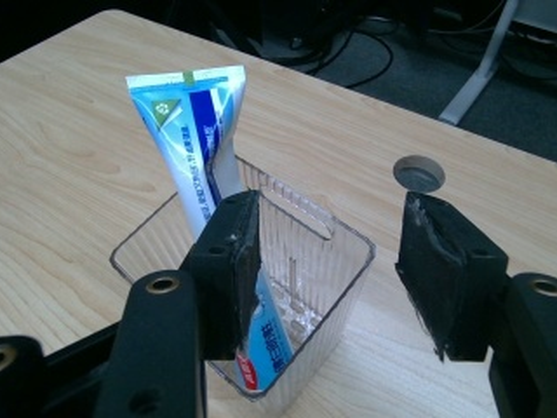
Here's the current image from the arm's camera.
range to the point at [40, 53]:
53.7cm
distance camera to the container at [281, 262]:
26.7cm
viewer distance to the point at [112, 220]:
35.0cm
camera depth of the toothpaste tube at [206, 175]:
18.7cm
